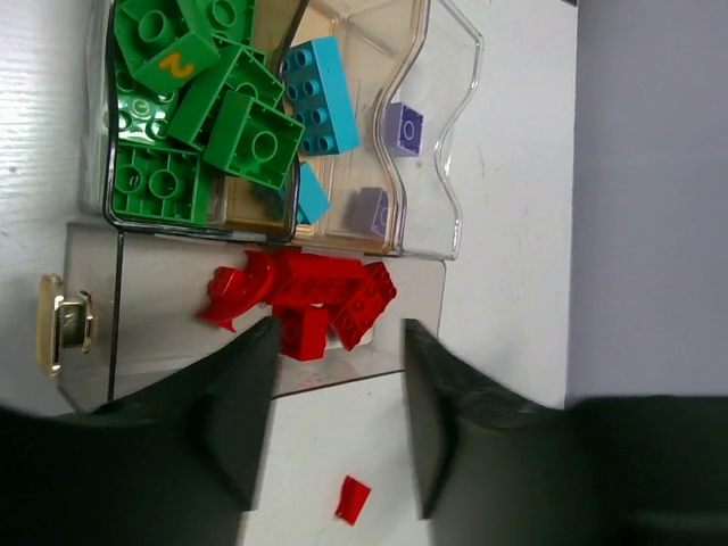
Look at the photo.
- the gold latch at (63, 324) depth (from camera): 16.8cm
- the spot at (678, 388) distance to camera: 69.1cm
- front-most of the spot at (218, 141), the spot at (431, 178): the spot at (218, 141)
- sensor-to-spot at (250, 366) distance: 10.0cm
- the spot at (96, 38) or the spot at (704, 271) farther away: the spot at (704, 271)
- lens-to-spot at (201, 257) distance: 25.0cm
